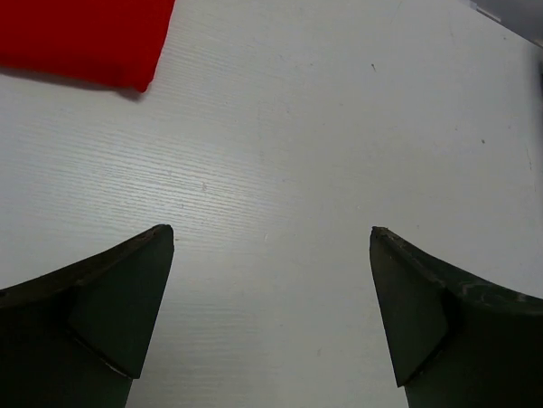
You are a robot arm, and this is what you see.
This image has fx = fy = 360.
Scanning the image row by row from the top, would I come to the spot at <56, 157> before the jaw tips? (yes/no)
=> Yes
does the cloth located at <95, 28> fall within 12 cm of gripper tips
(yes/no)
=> No
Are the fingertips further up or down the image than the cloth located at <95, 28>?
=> Down
